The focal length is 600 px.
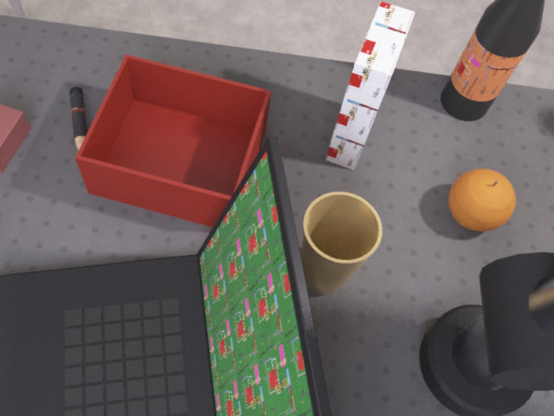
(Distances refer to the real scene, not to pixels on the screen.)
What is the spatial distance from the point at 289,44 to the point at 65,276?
1256 mm

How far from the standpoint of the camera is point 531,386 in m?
0.488

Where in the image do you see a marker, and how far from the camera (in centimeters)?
[78, 115], 68.9 centimeters

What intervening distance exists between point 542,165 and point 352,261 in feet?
1.103

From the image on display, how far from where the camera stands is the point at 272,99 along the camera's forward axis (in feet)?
2.439

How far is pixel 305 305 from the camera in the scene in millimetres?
394

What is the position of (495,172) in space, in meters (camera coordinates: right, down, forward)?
(0.232, -0.037, 0.653)

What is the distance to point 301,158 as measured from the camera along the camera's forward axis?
708 millimetres

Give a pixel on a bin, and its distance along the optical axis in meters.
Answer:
(172, 139), 0.700 meters

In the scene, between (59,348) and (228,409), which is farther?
(59,348)

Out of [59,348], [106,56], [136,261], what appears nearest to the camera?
[59,348]

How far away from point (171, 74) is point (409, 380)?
40.9 cm

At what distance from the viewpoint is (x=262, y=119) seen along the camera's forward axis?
645 mm

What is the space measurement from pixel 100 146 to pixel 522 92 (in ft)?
1.733

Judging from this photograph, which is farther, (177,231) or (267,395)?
(177,231)

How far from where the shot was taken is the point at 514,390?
0.570 metres

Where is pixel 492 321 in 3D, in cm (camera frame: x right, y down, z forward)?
(16.8, 8.9, 47.7)

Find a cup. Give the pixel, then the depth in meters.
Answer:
[338, 238], 0.623 meters

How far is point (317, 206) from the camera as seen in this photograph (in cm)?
56.3

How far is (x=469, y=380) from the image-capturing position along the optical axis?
56.5 cm
